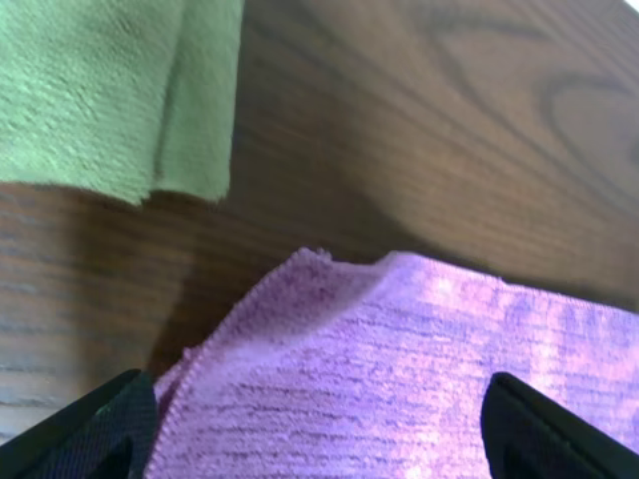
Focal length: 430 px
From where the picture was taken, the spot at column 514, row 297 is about 22.2 cm away.
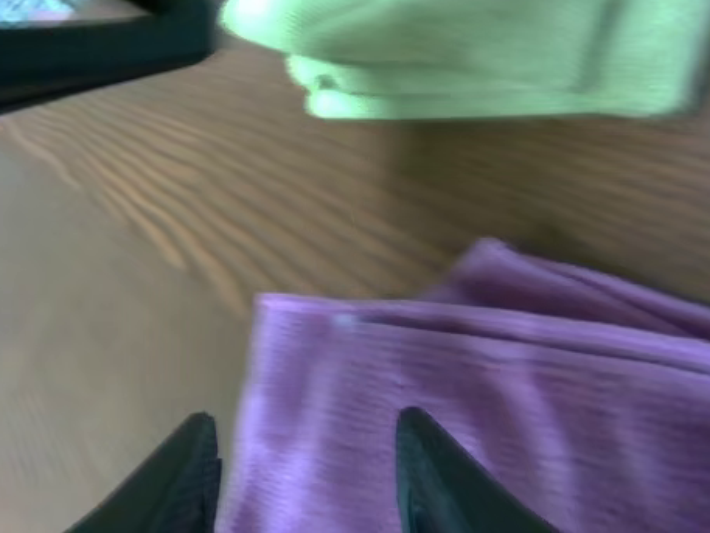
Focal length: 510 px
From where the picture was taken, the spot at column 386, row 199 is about 22.4 cm away.
